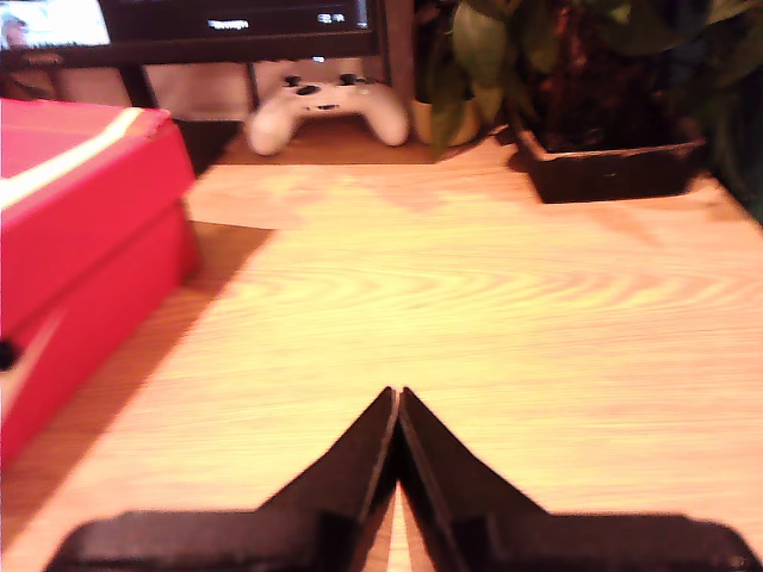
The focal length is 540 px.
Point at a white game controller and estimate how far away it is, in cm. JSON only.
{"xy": [274, 124], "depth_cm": 54.0}
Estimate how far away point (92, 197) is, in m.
0.283
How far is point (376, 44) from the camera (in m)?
0.406
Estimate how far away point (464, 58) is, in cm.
39.3
